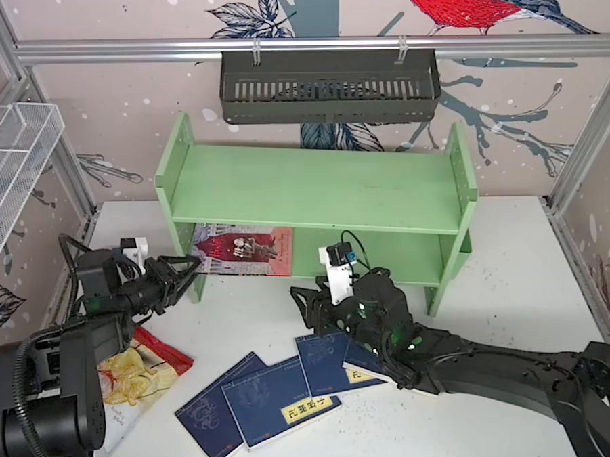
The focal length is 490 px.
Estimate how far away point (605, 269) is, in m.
1.075
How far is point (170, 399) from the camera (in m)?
0.910
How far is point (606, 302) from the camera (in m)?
1.082
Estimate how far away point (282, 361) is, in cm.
94.6
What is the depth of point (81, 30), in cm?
93.4
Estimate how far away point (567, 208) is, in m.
1.244
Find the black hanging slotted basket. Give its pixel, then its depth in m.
(257, 85), 0.953 m
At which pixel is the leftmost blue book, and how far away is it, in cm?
(208, 418), 87.6 cm
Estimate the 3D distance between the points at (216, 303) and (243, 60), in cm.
49.2
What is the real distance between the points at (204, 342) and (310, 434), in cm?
27.8
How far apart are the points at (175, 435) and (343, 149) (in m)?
0.717
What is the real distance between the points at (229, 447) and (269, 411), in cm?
9.0
